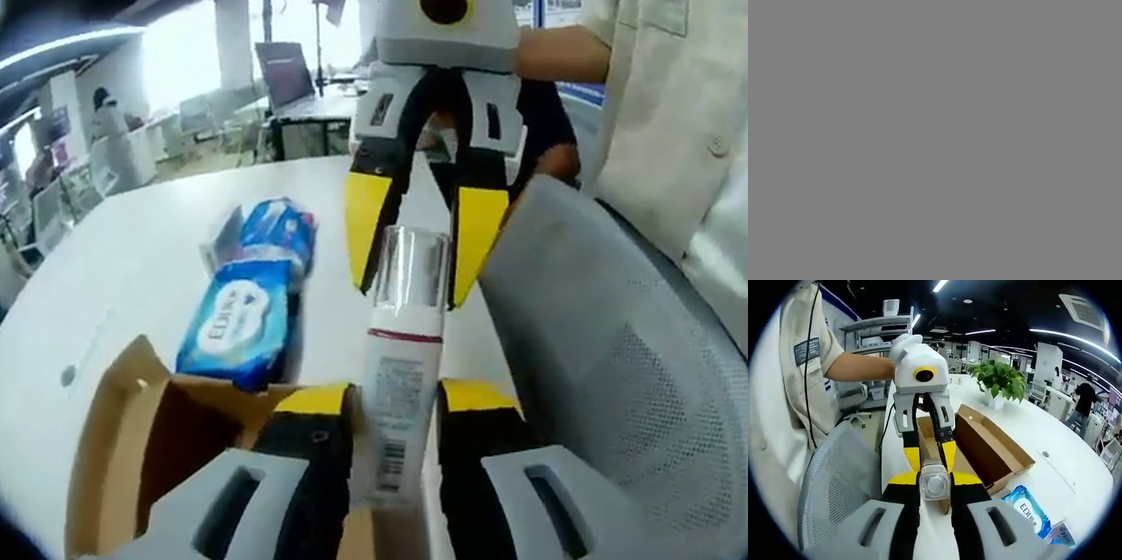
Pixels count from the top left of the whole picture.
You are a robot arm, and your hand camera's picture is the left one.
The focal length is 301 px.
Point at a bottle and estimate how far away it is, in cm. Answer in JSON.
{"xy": [398, 373], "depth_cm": 10.0}
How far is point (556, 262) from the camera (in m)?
0.29
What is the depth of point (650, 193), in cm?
18.3
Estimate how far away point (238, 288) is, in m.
0.32
